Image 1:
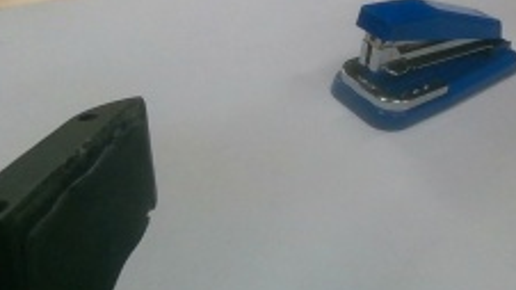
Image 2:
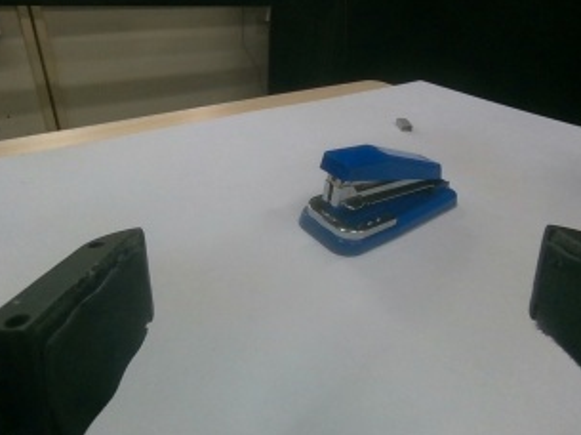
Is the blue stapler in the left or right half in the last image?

right

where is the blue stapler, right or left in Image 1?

right

